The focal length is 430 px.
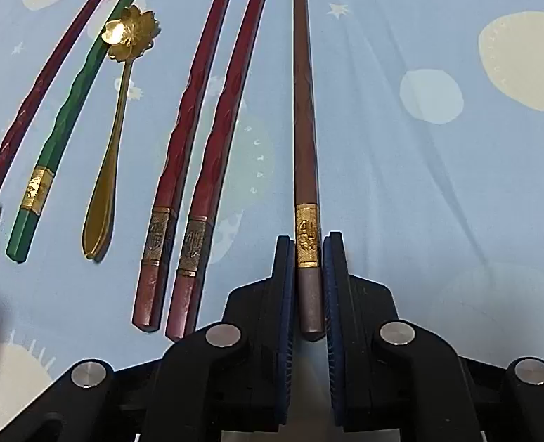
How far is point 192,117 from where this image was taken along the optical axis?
15.9 cm

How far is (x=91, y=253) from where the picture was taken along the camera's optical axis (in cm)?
14.4

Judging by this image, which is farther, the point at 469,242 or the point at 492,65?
the point at 492,65

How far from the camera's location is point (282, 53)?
164mm

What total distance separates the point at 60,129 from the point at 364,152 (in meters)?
0.129

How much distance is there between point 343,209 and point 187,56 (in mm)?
97

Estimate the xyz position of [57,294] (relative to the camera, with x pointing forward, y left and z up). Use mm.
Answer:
(143, 77, -29)

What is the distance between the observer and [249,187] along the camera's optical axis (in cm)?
14.4

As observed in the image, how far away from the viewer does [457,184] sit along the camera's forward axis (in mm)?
128

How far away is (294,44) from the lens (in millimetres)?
164

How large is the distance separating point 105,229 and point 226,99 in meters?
0.066

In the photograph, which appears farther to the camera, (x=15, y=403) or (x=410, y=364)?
(x=15, y=403)

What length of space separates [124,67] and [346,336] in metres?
0.157

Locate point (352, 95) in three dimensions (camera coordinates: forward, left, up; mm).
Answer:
(149, -29, 44)

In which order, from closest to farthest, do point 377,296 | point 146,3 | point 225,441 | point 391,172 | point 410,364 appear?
point 410,364
point 377,296
point 225,441
point 391,172
point 146,3

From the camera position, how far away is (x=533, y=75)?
0.136m

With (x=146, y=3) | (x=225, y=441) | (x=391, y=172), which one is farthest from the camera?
(x=146, y=3)

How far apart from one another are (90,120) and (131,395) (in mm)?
135

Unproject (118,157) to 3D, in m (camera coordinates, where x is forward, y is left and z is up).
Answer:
(0.161, 0.060, 0.023)

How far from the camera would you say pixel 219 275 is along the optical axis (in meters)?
0.134

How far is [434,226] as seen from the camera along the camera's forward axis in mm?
125

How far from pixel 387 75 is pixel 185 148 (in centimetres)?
7.9

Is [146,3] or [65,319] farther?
[146,3]
